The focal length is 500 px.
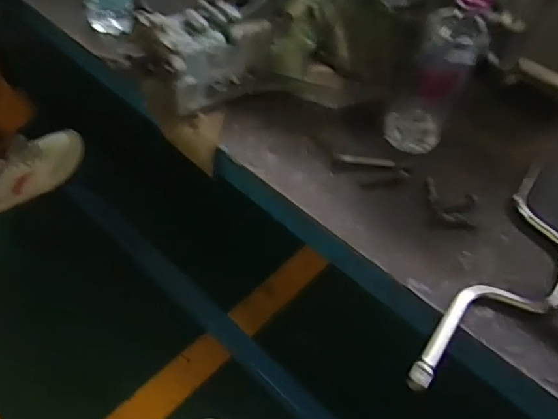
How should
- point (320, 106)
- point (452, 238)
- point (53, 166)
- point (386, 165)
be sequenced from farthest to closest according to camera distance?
1. point (53, 166)
2. point (320, 106)
3. point (386, 165)
4. point (452, 238)

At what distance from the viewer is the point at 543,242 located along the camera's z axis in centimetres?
57.2

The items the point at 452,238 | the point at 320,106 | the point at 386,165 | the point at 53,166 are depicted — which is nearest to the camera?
the point at 452,238

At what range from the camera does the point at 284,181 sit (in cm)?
58.2

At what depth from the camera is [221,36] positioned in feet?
2.031

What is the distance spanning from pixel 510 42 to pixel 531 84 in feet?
0.345

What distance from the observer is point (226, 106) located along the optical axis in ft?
2.140

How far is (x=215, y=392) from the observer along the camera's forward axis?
102.3 centimetres

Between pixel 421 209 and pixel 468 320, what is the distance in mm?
141

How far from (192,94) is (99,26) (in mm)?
239

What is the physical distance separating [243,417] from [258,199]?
0.534 metres

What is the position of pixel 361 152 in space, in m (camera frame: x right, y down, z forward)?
(0.101, -0.071, 0.637)

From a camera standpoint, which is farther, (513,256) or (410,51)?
(410,51)

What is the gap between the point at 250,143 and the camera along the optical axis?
61.1 centimetres

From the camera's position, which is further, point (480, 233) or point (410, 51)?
point (410, 51)

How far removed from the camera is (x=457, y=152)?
2.156ft

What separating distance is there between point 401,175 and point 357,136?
0.297 feet

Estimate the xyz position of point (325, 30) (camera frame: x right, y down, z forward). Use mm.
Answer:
(57, -224, 645)

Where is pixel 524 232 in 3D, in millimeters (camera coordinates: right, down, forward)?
(274, 27, 588)

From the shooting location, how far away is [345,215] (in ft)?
1.849

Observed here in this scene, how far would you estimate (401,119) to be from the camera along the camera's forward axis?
0.641 meters

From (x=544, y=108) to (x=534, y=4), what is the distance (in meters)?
0.183
